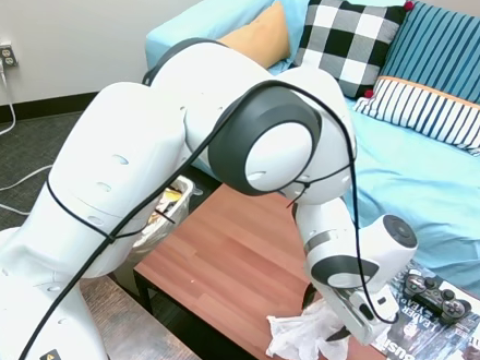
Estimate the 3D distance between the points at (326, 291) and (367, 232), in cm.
22.2
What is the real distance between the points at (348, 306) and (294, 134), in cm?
57.4
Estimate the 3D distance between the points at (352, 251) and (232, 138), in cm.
41.0
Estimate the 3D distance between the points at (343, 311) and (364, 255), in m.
0.204
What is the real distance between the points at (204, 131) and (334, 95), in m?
0.157
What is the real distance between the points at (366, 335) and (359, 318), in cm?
3.3
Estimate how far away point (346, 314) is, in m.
0.833
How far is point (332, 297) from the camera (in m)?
0.856
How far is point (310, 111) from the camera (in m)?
0.391
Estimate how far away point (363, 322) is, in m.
0.800
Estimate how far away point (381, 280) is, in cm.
73.6
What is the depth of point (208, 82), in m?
0.400
